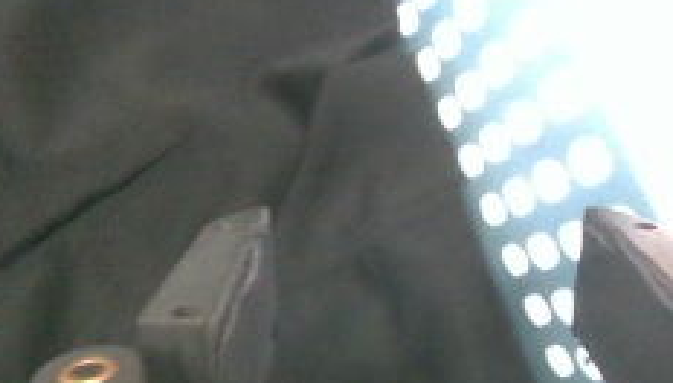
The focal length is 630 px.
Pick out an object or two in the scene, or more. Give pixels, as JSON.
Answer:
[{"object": "cloth", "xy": [42, 114]}]

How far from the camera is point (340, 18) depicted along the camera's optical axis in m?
0.199

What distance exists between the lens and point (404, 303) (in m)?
0.188

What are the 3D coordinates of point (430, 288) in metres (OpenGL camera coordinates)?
(0.029, -0.029, -0.188)

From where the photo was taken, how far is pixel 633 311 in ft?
0.285

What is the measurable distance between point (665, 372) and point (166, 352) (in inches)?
2.43

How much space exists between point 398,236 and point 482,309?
1.33 inches

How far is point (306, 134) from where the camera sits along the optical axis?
7.52 inches

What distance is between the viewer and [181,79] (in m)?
0.188

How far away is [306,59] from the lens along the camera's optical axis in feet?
0.637

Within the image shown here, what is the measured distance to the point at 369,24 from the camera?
0.198 meters

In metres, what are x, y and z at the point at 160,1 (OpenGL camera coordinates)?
(-0.053, 0.057, -0.196)

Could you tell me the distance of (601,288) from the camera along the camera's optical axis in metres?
0.101
